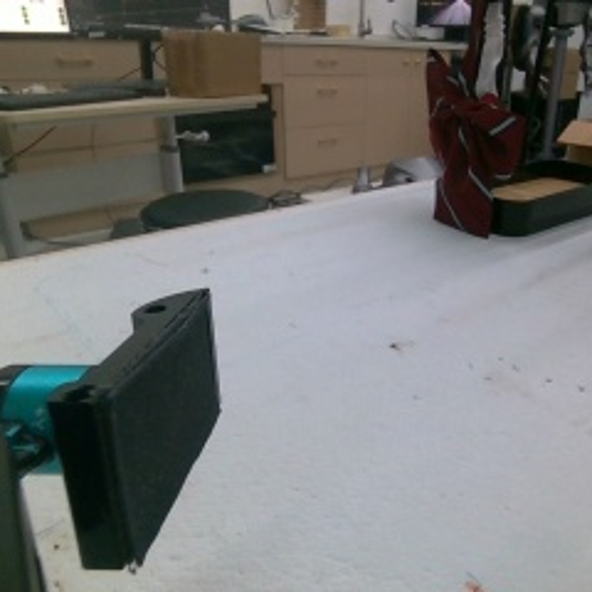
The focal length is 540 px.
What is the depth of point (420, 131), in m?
3.481
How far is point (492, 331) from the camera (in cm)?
28.5
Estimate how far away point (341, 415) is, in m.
0.218
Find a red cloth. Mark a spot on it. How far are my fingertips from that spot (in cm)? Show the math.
Where the fingertips would meet: pixel (413, 331), depth: about 11.4 cm
Red cloth: pixel (474, 129), depth: about 39.8 cm
Forward = object depth - fingertip depth = 39.8 - 11.4 = 28.4 cm
Right of the fingertips: about 7.0 cm
Down from the fingertips: about -13.1 cm
Total distance = sqrt(forward^2 + right^2 + down^2) = sqrt(28.4^2 + 7.0^2 + (-13.1)^2) = 32.0 cm
